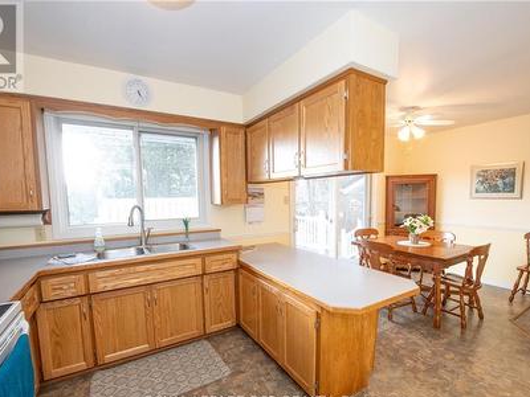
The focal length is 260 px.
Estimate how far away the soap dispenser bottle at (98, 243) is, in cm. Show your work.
Endpoints: (99, 227), (99, 255)
True size: about 25.0 cm
Size in pixels = 255 - 227 = 28 px
Depth = focal length * true size / size in pixels = 260 * 25.0 / 28 = 232.1 cm
